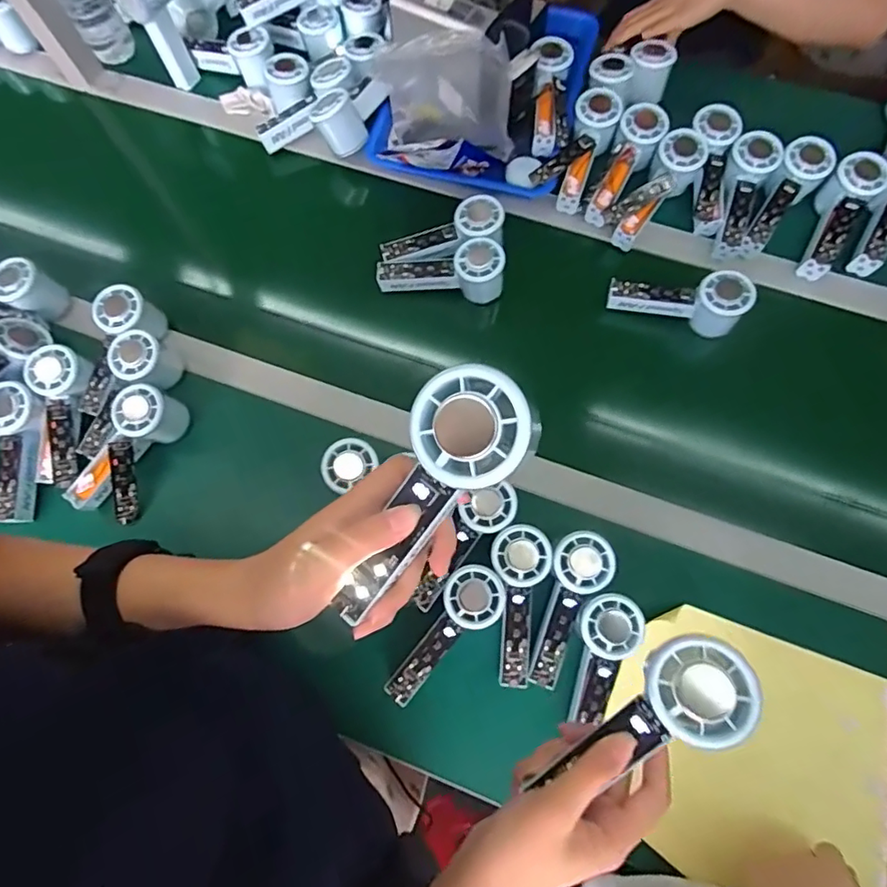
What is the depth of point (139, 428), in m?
0.56
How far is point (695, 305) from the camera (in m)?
0.60
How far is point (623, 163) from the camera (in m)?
0.64
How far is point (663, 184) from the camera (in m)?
0.63
